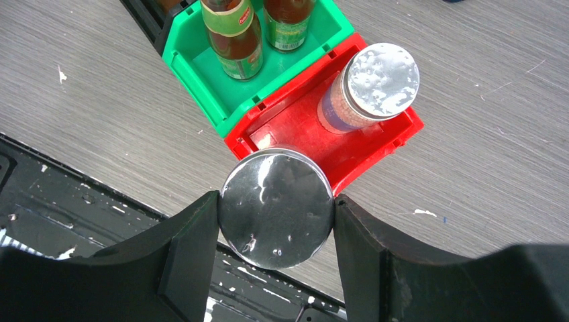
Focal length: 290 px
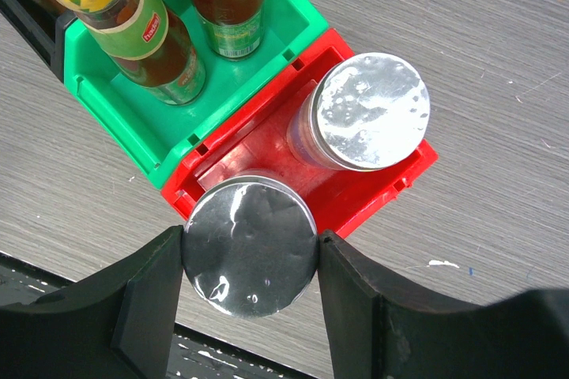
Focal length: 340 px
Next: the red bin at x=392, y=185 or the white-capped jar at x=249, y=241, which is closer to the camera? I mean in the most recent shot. white-capped jar
